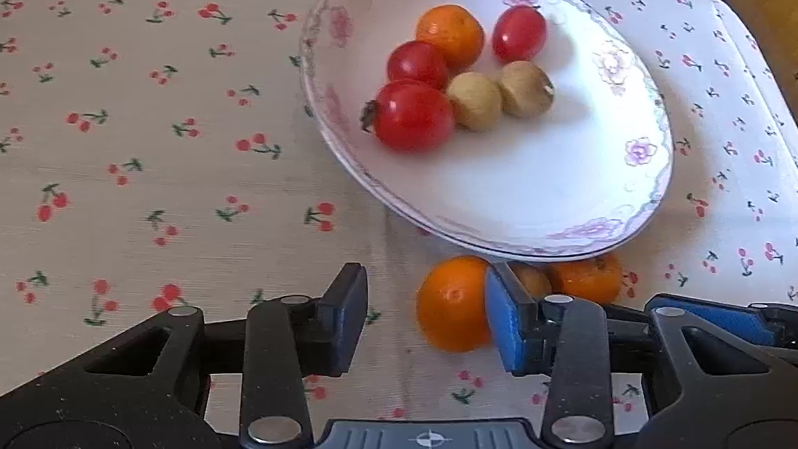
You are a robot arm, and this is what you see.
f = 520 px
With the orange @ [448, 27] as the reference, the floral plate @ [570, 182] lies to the right in the picture.
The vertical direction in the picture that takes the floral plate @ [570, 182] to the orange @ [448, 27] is up.
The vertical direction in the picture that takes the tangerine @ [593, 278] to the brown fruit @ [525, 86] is up.
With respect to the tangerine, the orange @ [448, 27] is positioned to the left in the frame.
